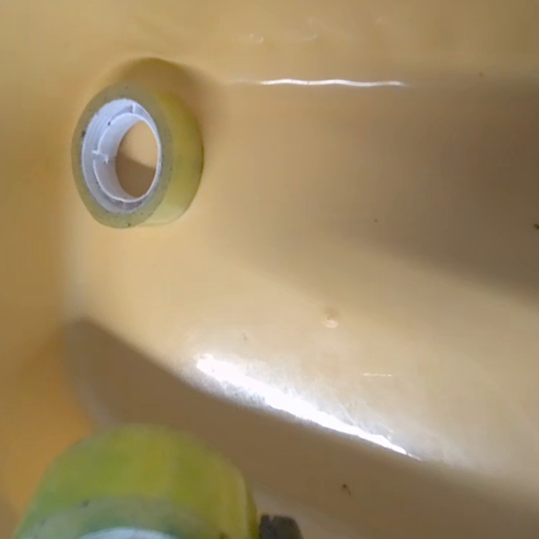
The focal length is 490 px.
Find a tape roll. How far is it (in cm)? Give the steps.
Position in the image: (128, 105)
Edges: (72, 155), (202, 155)
Apparent size = 202 - 72 = 130 px
Actual size: about 4.4 cm
Depth = focal length * actual size / apparent size = 490 * 4.4 / 130 = 16.6 cm
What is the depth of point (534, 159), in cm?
11.7
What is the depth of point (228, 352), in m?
0.171
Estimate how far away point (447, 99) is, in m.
0.124
